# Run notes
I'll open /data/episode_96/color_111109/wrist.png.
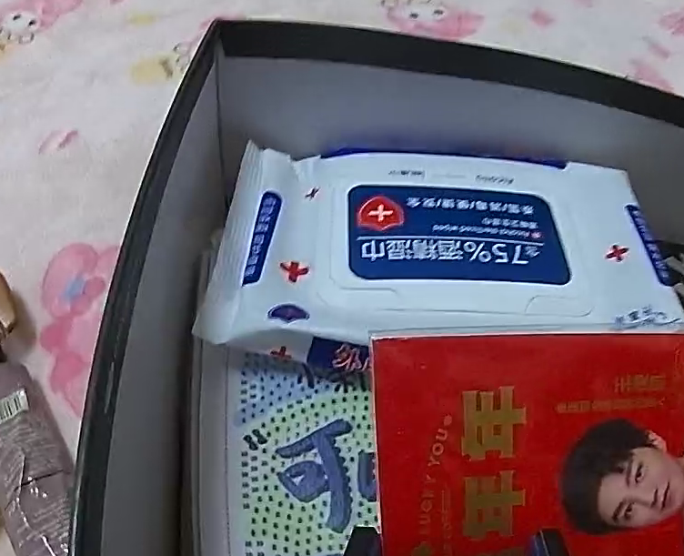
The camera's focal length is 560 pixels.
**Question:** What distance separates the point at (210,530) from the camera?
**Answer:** 15.0 cm.

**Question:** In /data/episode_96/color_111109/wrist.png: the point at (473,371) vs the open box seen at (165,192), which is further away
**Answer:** The open box seen at (165,192).

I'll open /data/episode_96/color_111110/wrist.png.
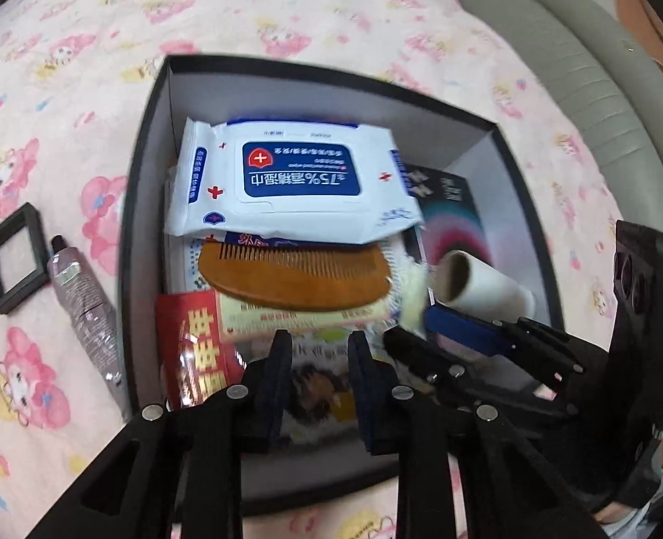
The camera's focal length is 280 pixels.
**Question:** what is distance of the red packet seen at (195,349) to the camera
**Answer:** 13.8 cm.

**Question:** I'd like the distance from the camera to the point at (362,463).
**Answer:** 11.8 cm.

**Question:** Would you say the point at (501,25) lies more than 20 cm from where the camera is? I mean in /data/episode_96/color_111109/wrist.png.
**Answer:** Yes.

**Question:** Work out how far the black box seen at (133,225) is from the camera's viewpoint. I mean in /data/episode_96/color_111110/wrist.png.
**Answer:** 9.5 cm.

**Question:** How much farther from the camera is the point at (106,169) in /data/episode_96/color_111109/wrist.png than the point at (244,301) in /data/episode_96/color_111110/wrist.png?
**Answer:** 11.1 cm.

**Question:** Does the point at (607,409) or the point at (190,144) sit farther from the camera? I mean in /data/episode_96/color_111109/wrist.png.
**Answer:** The point at (190,144).

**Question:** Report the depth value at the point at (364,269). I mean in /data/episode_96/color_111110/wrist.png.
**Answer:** 18.6 cm.

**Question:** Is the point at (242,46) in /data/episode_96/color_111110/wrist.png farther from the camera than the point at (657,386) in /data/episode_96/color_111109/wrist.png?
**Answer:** Yes.

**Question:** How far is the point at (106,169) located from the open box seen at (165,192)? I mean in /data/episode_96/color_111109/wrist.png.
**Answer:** 14.1 cm.

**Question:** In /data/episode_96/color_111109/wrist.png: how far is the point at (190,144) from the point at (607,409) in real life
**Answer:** 14.4 cm.

